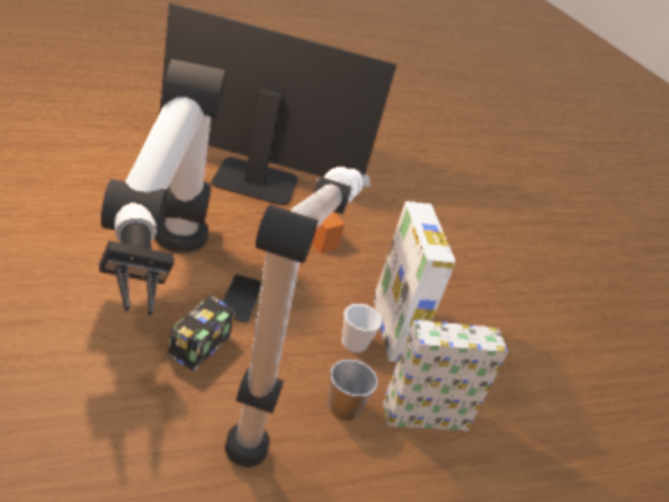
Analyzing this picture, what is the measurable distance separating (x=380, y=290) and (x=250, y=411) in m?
0.544

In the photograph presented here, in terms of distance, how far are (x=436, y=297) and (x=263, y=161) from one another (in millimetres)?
701

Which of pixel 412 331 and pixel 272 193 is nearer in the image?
pixel 412 331

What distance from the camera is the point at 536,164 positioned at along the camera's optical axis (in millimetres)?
2457

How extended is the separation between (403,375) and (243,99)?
2.903 ft

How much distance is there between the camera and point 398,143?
7.723 feet

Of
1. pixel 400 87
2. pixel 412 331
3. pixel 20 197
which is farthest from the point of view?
pixel 400 87

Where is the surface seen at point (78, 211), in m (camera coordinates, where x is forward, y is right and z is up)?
(1.682, -0.615, 0.095)

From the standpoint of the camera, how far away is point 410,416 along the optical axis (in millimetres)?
1359

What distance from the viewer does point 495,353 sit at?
1.275 meters

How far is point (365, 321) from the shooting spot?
5.025 ft

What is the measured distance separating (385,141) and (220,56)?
74.9cm

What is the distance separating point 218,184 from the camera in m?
1.893

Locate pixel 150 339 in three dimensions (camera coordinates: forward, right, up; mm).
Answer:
(1409, -368, -176)

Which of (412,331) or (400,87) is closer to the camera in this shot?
(412,331)

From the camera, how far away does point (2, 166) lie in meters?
1.758

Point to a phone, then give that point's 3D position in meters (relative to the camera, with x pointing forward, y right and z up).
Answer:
(243, 295), at (1.561, -0.201, -0.099)

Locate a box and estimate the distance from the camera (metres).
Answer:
[443,375], 1.296 metres

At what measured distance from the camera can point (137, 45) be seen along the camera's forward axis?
2.516 metres
